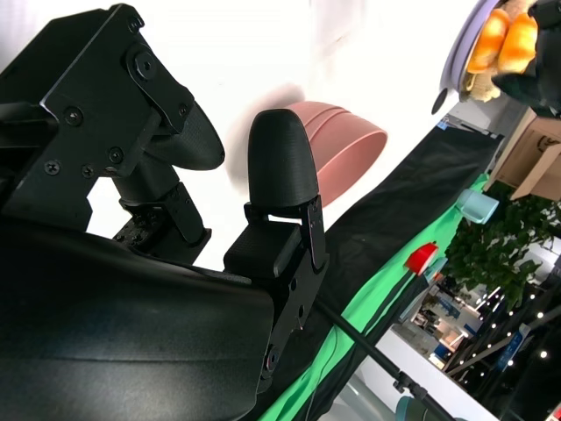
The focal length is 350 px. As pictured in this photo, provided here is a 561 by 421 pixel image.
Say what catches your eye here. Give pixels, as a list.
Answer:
- pink bowls [346, 153]

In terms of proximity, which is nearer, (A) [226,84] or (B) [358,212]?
(A) [226,84]

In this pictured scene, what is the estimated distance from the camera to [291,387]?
0.804 m

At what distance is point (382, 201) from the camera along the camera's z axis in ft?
3.100

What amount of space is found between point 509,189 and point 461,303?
4132mm

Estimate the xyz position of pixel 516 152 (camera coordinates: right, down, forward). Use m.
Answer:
(1.273, -0.331, 1.861)

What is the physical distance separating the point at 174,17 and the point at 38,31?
0.083 meters

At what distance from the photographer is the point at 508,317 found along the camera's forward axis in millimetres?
5434

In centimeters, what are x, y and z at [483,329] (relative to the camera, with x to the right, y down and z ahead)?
(333.2, 193.4, 568.3)

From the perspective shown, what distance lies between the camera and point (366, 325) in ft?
3.412

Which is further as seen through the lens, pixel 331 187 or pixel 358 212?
pixel 358 212

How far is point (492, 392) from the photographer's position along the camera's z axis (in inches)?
214.63

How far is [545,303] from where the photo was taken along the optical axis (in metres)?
5.010

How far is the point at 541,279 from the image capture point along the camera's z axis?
16.248ft

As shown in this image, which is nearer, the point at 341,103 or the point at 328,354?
the point at 341,103

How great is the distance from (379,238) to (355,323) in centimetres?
22.8

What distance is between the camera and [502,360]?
5.459 meters

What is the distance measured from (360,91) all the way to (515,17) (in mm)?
326
